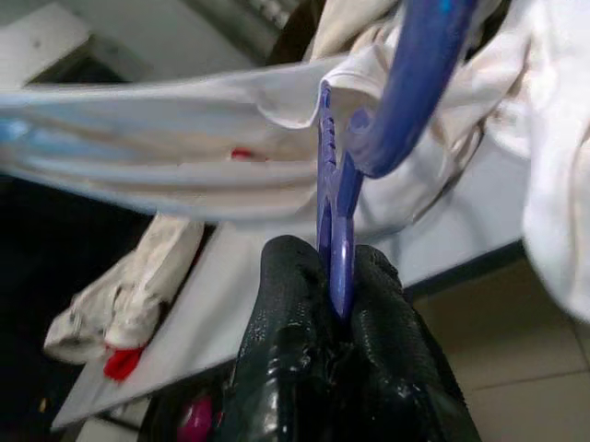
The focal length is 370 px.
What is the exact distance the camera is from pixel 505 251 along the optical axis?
0.571 ft

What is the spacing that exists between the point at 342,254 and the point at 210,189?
0.198 metres

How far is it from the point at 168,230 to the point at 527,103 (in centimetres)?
64.6

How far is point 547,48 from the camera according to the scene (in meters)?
0.201

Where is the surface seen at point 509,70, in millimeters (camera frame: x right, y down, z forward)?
(127, -90, 216)

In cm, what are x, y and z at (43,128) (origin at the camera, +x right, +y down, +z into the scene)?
(-14.9, -5.6, 22.0)

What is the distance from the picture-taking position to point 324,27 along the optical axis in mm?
373

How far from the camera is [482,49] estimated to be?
24.3 cm

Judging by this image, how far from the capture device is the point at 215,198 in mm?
259

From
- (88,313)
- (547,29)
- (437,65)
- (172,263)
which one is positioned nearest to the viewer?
(437,65)

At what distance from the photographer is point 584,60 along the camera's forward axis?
7.05 inches

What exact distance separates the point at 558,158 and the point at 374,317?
144 mm

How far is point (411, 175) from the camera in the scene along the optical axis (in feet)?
0.776

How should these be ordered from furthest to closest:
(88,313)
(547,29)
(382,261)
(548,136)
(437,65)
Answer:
(88,313), (547,29), (548,136), (382,261), (437,65)

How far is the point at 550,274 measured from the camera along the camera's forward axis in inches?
5.68

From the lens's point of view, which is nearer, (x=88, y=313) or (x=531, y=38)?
(x=531, y=38)

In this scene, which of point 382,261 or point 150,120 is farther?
point 150,120

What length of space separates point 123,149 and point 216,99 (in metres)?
0.071

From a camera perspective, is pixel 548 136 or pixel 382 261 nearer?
pixel 382 261

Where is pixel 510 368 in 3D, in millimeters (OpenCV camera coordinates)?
(494, 333, 843)

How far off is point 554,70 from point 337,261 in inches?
7.62

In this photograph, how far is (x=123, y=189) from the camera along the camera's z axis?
24.7cm

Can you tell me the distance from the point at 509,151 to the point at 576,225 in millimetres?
72
